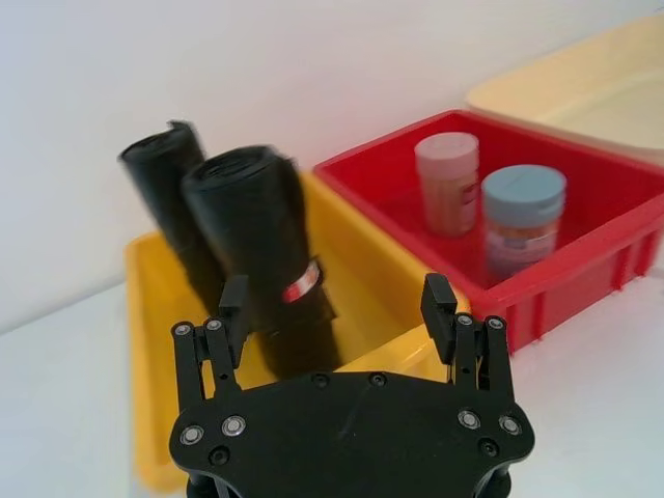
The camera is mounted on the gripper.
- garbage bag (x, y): (x=254, y=223)
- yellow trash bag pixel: Can't see any yellow trash bag
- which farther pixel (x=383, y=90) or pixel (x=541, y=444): pixel (x=383, y=90)
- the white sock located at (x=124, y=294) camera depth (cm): White sock not found
